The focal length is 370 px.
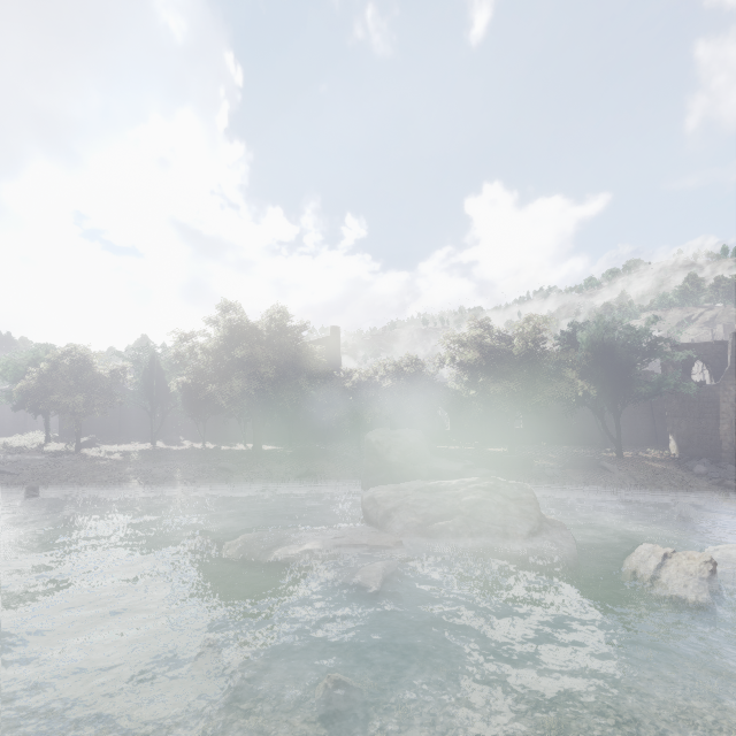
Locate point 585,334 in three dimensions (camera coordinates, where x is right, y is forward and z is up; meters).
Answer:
(16.94, 28.61, 2.64)

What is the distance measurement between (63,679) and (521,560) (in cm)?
1387

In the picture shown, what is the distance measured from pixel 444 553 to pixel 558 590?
3.85 meters

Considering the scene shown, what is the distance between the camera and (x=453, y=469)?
2483 centimetres

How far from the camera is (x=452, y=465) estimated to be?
84.2 feet

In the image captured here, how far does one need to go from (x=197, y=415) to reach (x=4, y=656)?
84.0 ft

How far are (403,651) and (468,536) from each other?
557 centimetres

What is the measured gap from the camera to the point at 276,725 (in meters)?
7.35

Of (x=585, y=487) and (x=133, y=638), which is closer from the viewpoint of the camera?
(x=133, y=638)

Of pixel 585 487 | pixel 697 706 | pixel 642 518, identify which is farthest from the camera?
pixel 585 487

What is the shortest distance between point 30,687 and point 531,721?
11.1 meters

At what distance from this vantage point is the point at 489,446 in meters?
37.8

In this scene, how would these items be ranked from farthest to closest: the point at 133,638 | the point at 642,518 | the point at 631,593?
the point at 642,518 > the point at 631,593 > the point at 133,638

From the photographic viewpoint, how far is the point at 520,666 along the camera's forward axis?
30.3ft

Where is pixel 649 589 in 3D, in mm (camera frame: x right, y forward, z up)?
(9772, 12789, -7693)

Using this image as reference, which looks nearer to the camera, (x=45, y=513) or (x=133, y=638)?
(x=133, y=638)

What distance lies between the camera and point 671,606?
11.6 meters

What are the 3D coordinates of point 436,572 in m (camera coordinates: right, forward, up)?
(2.53, 13.62, -7.55)

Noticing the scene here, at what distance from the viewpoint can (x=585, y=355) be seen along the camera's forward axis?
28109 millimetres

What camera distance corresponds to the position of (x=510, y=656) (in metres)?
9.66

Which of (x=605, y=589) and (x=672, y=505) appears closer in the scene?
(x=605, y=589)

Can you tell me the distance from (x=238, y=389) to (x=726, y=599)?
80.8 ft

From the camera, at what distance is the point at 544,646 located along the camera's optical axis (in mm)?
10094
